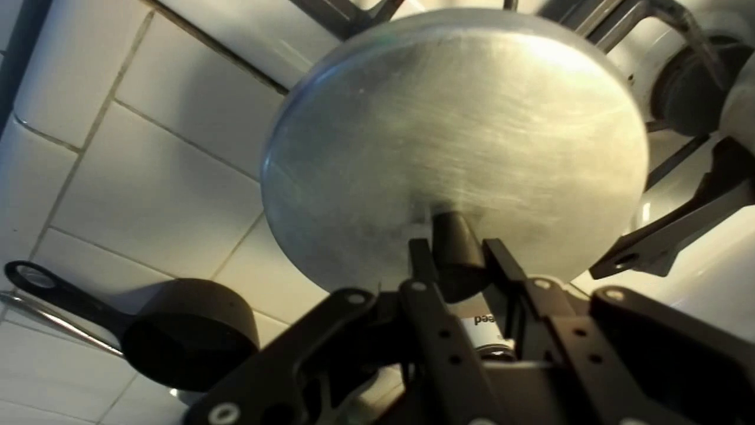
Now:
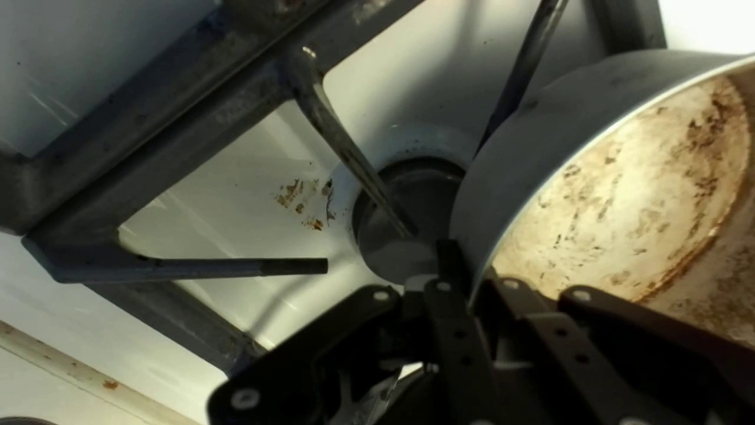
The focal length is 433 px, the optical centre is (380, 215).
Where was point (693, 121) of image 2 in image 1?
out of view
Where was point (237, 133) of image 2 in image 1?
[612, 48]
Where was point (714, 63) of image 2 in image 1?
out of view
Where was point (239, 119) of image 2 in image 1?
[616, 38]
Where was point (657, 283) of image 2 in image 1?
out of view
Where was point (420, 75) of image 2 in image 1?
out of view
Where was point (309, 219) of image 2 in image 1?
hidden
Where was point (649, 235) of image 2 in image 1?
out of view
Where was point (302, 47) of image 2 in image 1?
out of view
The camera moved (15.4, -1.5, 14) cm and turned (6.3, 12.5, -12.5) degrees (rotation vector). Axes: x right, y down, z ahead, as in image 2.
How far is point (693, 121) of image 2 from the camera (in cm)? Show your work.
Match in image 1: out of view, so can't triangulate
Estimated depth: about 16.3 cm
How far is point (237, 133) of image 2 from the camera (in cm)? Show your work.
Match in image 1: (612, 48)
Lens distortion: small
Corrected for the turn = (612, 48) rotated by (-6.3, -12.5, 12.5) degrees = (519, 150)
Shift in x = 519 - 237 = 282 px
Pixels from centre = 519 - 380 = 139 px
Depth = (focal length * move right - pixels from centre * move ahead) / shift = (433 * 15.4 - 139 * 14) / 282 = (6668.2 - 1946) / 282 = 4722.2 / 282 = 16.7 cm
